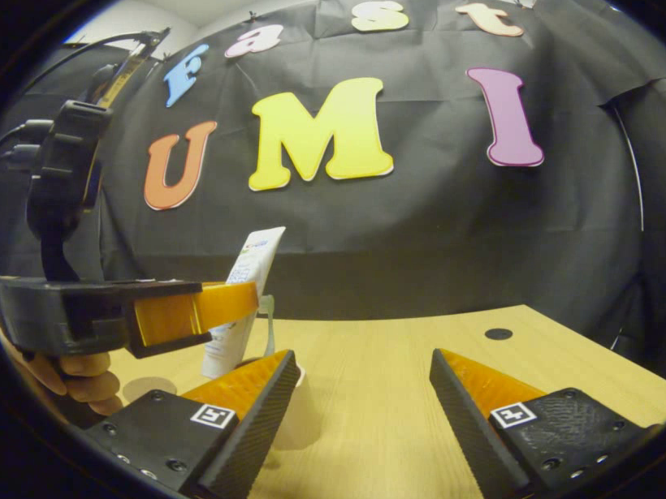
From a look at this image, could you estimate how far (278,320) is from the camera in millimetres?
594

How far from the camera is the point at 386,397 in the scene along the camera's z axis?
0.863 feet

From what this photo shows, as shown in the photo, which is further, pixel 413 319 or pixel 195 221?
pixel 195 221

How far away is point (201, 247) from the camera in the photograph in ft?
2.055

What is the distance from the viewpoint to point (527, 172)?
42.2cm

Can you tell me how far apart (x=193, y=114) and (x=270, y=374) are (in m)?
0.904

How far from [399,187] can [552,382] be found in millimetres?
491

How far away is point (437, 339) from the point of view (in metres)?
0.401

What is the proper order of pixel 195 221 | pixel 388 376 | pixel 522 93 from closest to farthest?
pixel 388 376 → pixel 522 93 → pixel 195 221

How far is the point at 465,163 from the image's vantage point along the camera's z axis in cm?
46.4

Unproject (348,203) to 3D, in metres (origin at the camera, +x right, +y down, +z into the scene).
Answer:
(0.033, -0.113, 0.550)

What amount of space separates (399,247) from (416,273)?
7.3 centimetres

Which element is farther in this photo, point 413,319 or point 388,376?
point 413,319

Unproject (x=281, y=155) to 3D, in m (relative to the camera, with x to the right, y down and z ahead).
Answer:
(-0.131, -0.258, 0.589)

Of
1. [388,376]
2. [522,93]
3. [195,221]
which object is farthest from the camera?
[195,221]

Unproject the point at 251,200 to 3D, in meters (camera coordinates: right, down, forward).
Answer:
(-0.201, -0.132, 0.602)

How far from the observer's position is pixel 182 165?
657 millimetres

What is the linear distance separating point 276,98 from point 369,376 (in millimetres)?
749

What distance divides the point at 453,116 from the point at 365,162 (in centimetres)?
24.1

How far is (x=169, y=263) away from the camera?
0.652 meters

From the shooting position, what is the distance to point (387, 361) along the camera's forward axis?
35.4 cm

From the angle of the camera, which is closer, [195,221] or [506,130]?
[506,130]

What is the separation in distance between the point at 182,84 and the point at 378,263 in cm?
105.3
